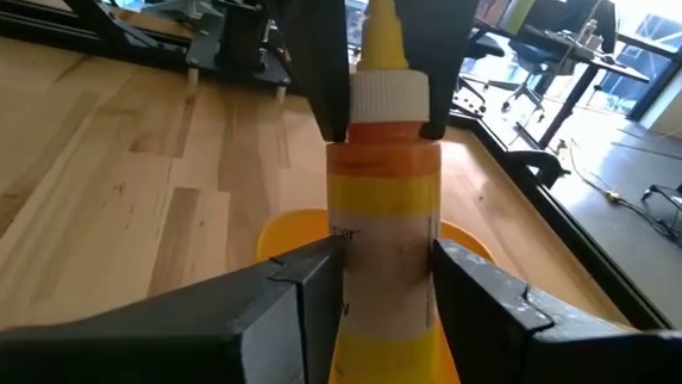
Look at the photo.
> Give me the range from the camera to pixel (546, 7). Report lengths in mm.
Approximately 2276 mm.
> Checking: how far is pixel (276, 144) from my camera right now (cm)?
Maybe 41.6 cm.
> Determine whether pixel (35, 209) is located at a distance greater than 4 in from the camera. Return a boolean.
true
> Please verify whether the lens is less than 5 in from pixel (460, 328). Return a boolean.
true
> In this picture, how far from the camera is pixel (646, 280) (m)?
2.092 m from the camera.
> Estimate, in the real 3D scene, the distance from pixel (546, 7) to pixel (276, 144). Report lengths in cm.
Around 251.2 cm.
